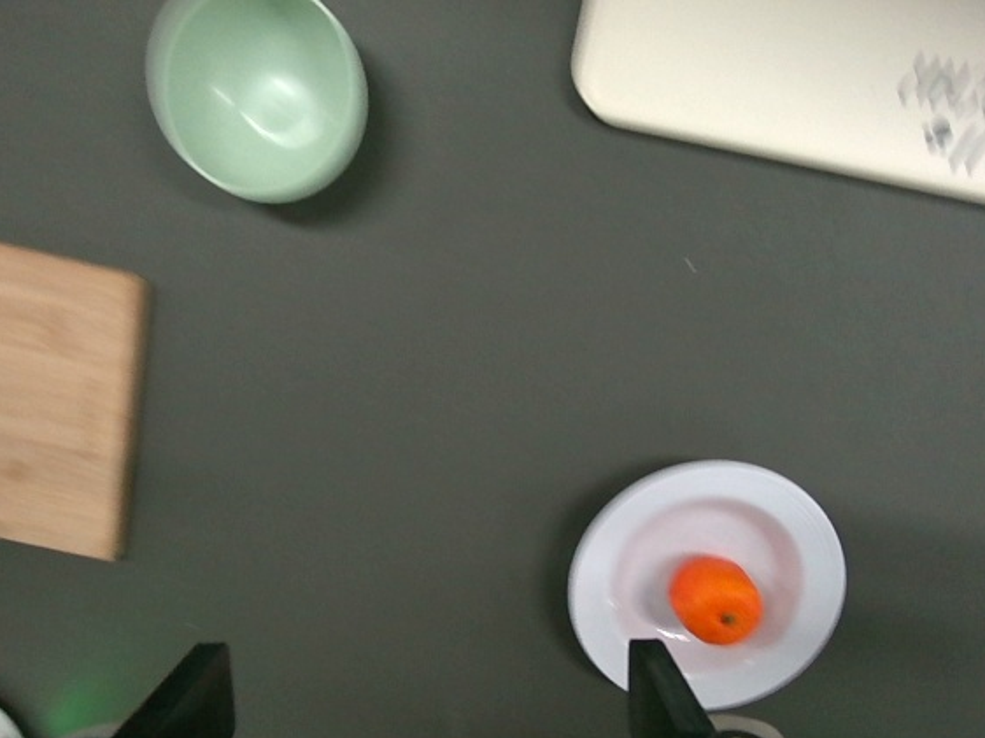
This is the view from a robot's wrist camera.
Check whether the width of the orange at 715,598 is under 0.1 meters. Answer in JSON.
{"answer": true}
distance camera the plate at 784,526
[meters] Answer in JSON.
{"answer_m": 0.545}
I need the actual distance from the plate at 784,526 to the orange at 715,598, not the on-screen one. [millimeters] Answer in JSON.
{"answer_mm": 84}
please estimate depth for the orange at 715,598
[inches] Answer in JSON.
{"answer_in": 20.7}
